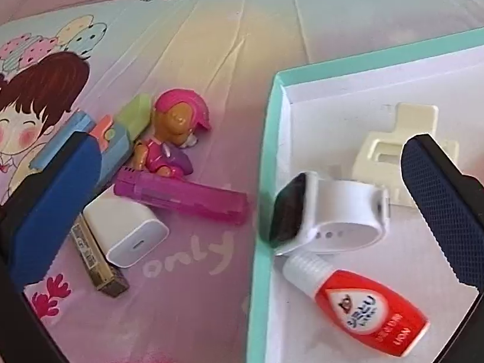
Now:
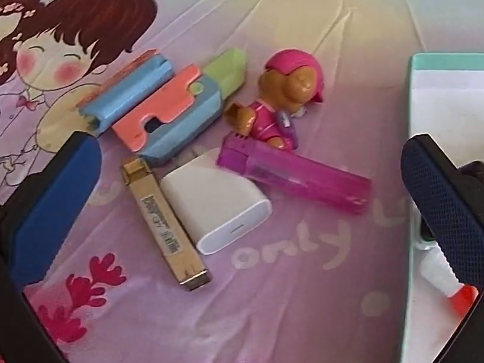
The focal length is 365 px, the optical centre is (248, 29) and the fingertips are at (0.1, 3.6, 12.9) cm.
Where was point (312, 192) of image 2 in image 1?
[195, 210]
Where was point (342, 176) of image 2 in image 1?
[220, 194]
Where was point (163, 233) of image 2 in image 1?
[85, 252]
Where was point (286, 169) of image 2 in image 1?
[167, 193]
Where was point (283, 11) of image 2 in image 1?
[187, 51]
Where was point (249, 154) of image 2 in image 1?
[136, 183]
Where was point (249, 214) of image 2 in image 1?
[144, 232]
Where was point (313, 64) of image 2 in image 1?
[190, 99]
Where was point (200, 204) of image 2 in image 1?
[107, 227]
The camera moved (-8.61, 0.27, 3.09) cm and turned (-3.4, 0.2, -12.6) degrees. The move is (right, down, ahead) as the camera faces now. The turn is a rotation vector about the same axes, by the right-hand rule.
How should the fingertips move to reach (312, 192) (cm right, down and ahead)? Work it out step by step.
In image 1: (195, 210)
Lens distortion: too large to triangulate
Depth ~ 16.8 cm
Right of the camera ~ 3.2 cm
Down from the camera ~ 8.2 cm
From the fingertips = (right, down, depth) - fingertips = (3.2, 8.2, 16.8) - (0.1, 3.6, 12.9) = (3.1, 4.6, 3.9) cm
Would the fingertips close on that exact spot? no
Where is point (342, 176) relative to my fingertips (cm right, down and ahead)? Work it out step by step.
In image 1: (220, 194)
Lens distortion: too large to triangulate
Depth ~ 17.1 cm
Right of the camera ~ 4.8 cm
Down from the camera ~ 7.5 cm
From the fingertips = (right, down, depth) - fingertips = (4.8, 7.5, 17.1) - (0.1, 3.6, 12.9) = (4.7, 3.9, 4.2) cm
Would the fingertips close on that exact spot? no
